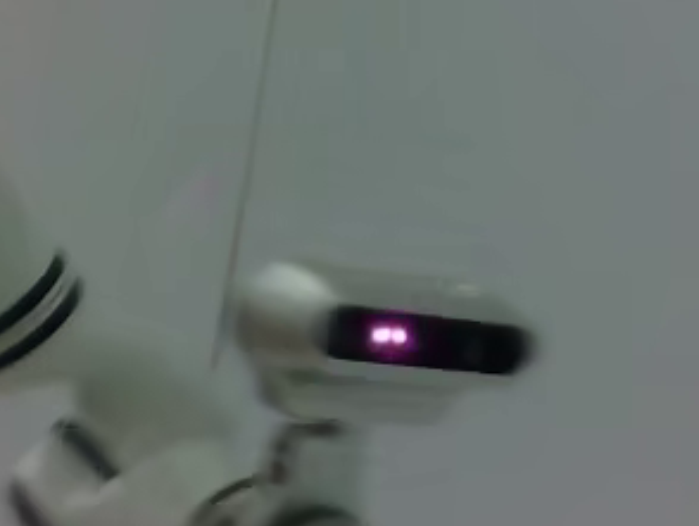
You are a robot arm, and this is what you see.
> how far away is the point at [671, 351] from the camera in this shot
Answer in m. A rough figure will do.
Around 0.86 meters.
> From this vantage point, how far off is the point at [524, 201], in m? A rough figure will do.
0.84 meters from the camera.
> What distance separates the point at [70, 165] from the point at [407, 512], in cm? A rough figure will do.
~28 centimeters
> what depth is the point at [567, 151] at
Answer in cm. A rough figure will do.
Estimated at 84 centimeters.
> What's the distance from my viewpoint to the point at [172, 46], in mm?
About 798 millimeters from the camera.
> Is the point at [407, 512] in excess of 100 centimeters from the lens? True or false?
False
